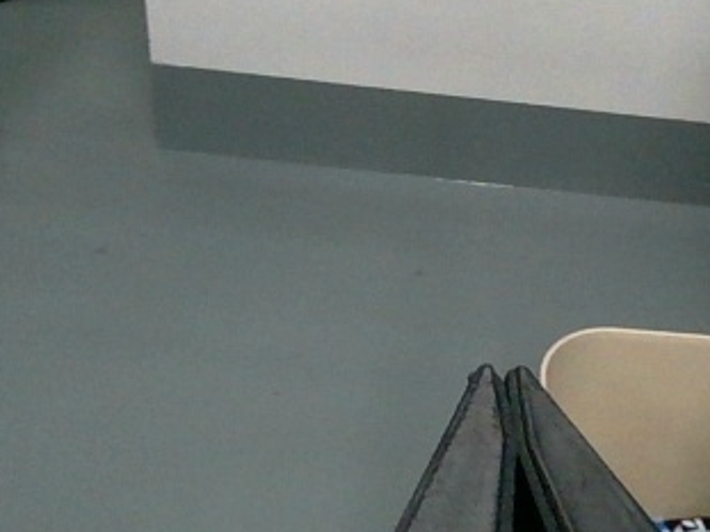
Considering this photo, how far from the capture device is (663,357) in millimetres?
612

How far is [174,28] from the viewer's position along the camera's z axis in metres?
1.12

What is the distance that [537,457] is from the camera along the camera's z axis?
0.268 ft

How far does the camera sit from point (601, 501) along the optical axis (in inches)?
3.01
